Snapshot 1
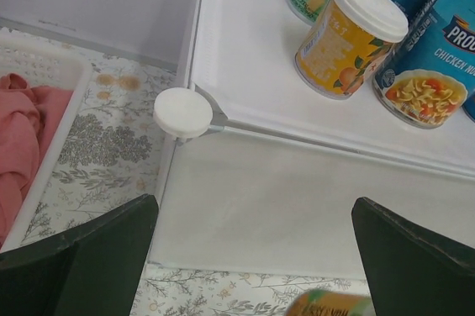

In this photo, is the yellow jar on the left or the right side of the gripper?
right

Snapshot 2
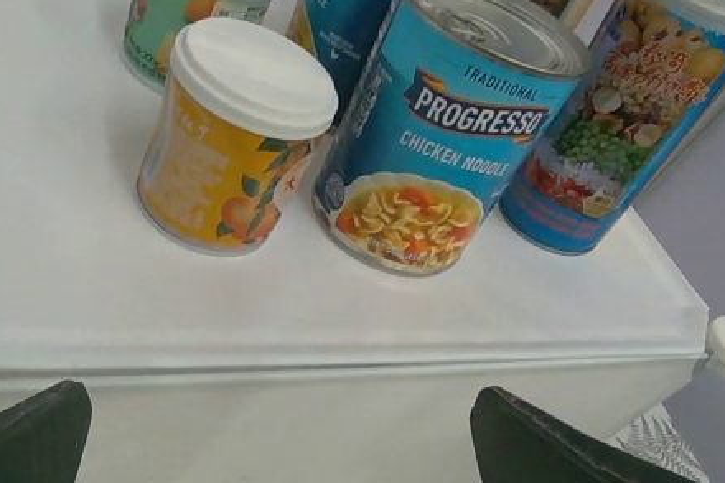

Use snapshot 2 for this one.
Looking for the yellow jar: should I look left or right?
left

